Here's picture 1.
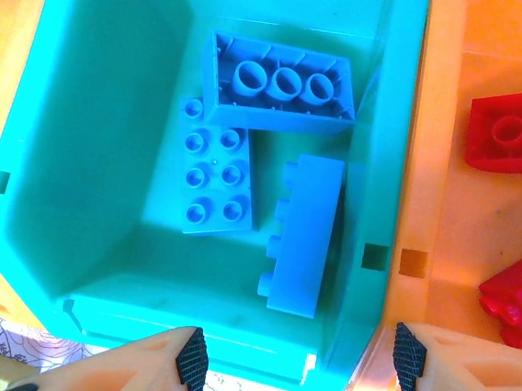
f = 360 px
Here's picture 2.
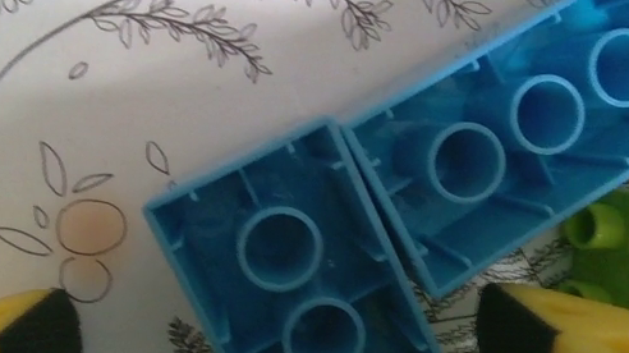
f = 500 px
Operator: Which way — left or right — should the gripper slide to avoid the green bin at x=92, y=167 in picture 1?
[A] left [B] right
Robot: B
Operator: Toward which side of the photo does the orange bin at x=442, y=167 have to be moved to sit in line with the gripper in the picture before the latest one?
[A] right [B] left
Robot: B
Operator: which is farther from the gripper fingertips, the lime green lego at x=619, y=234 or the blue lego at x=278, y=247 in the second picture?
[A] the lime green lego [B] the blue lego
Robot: A
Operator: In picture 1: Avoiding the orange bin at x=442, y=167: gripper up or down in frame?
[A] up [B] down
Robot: B
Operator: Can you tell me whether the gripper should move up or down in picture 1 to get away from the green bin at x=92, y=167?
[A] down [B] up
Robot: A
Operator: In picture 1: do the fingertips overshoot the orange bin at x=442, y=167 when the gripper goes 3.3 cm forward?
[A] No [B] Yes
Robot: B
